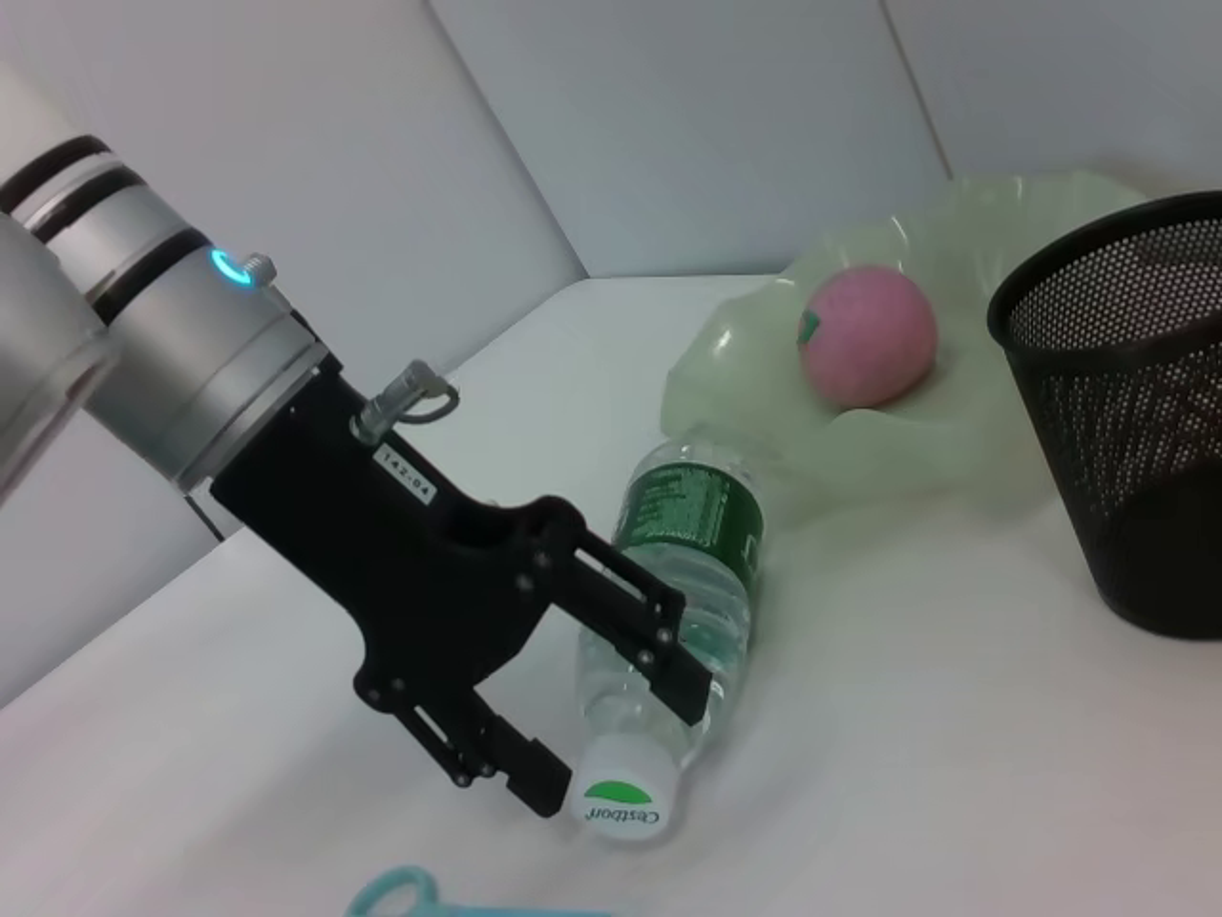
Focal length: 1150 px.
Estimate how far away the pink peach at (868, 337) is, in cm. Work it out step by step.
True size ~ 6.3 cm
Edges: (798, 341), (939, 333)
Size in pixels = sqrt((939 - 798)**2 + (341 - 333)**2) = 141 px
Distance = focal length * true size / size in pixels = 1150 * 6.3 / 141 = 51.4 cm
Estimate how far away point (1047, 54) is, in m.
0.515
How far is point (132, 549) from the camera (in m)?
0.855
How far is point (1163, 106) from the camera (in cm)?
48.9
